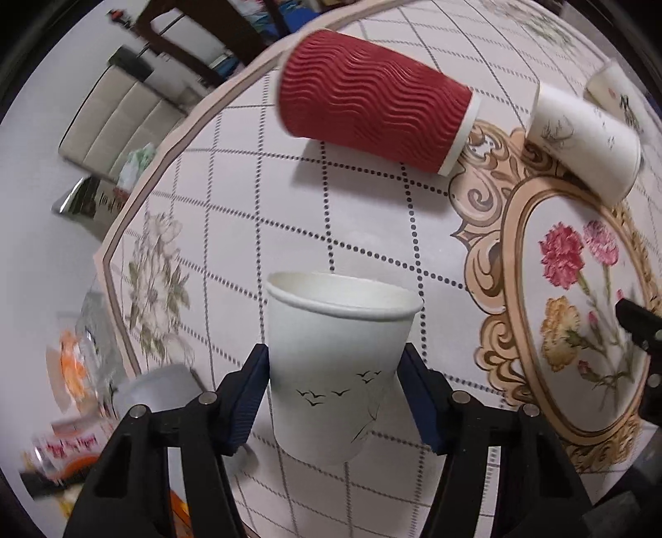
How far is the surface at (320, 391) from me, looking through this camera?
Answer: The surface at (320, 391) sits about 8.8 centimetres away.
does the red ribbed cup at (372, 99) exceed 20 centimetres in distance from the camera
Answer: no
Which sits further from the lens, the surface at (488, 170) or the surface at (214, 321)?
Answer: The surface at (214, 321) is the farther one.
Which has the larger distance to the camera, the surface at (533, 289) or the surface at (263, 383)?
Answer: The surface at (533, 289), by depth.
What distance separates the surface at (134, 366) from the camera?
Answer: Depth: 23.5 centimetres.
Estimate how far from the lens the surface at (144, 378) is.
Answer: It's about 14.0 centimetres away.
